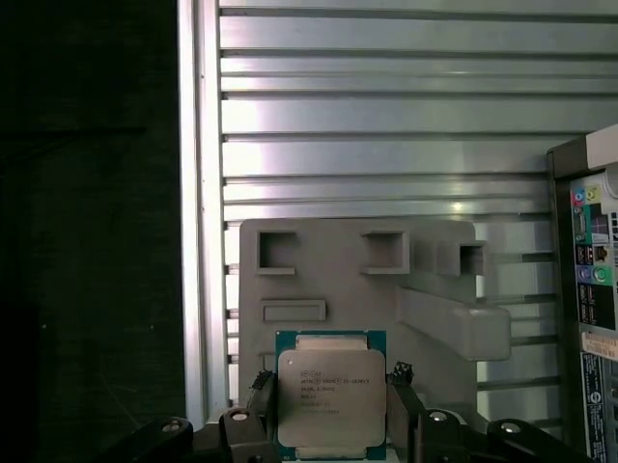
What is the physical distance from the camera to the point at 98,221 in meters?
1.141

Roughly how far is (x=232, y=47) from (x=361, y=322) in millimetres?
279

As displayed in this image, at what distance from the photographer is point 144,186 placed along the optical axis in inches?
45.38

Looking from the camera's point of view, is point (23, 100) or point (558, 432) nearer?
point (558, 432)

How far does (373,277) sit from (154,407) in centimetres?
104.3

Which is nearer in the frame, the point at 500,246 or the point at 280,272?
the point at 280,272

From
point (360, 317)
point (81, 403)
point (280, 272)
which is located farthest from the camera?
point (81, 403)

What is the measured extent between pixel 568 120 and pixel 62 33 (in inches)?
53.42

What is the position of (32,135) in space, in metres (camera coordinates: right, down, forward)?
(-0.805, -0.296, 1.106)

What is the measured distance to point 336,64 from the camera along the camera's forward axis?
358 millimetres

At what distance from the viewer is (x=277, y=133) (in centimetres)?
35.3

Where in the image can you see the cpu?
[330,397]

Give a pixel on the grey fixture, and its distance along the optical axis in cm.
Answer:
(425,319), 28.5 cm

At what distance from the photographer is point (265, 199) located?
1.148 feet

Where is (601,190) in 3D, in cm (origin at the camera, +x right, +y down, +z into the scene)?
(24.9, -3.9, 32.1)

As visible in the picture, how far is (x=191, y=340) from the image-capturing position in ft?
1.110

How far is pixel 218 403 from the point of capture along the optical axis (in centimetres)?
33.8

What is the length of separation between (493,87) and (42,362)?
1.317m

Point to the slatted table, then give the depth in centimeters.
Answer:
[386, 155], 35.9 centimeters

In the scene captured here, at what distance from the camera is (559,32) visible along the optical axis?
0.375m
